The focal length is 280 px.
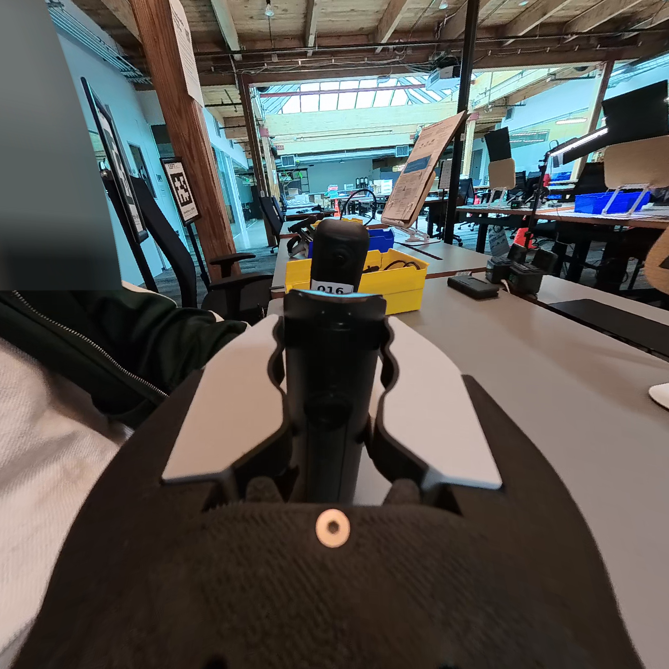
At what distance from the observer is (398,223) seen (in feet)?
4.050

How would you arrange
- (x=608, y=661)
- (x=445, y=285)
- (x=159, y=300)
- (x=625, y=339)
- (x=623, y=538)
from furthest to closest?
(x=445, y=285), (x=625, y=339), (x=159, y=300), (x=623, y=538), (x=608, y=661)

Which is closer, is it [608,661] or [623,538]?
[608,661]

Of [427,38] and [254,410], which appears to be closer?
[254,410]

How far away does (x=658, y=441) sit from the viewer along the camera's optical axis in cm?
28.0

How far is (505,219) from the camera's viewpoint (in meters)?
2.397

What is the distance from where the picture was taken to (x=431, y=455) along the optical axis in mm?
68

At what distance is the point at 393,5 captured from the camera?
3.997 meters

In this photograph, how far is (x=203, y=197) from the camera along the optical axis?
5.362 feet

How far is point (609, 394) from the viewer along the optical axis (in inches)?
13.49

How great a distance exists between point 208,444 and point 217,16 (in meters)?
5.704

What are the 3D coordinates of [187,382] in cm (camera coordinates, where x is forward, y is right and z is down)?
(8.8, -4.6, 1.5)

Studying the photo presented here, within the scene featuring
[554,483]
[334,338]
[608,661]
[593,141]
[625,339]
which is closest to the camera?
[608,661]

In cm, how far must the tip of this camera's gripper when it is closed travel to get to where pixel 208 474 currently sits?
9.5

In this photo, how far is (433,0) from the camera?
13.214 feet

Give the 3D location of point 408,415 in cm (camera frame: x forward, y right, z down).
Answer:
(7.8, 2.1, 2.2)

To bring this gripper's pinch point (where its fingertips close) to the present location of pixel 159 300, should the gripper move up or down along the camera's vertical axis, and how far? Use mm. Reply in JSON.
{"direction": "up", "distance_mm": 40}

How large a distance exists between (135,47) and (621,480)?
21.803ft

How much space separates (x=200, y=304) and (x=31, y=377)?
120.22 inches

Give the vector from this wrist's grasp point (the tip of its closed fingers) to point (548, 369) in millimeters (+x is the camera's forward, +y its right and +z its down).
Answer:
(251, 303, 57)

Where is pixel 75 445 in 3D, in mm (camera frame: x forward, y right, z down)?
(269, -248, 106)

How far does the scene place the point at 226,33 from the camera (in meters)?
3.955

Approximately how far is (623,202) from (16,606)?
8.441 feet

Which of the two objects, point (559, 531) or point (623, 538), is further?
point (623, 538)

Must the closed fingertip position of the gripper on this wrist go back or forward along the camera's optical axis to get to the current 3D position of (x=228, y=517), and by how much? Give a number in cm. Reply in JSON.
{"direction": "back", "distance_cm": 9.4}

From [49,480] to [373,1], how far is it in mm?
6221
